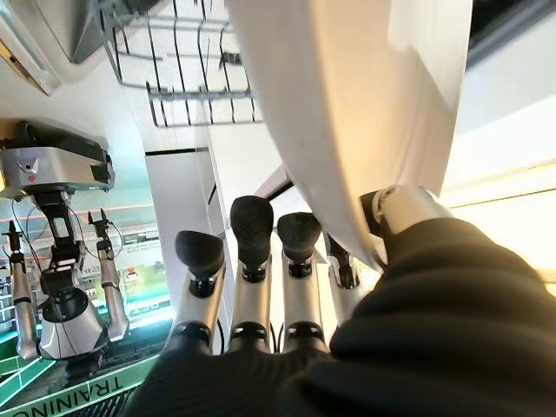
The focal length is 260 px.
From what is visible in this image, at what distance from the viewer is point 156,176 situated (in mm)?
1683

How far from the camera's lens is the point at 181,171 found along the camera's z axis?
5.678 ft

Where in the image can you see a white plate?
(347, 114)

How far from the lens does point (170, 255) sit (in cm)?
164.8

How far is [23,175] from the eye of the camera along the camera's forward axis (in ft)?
3.734
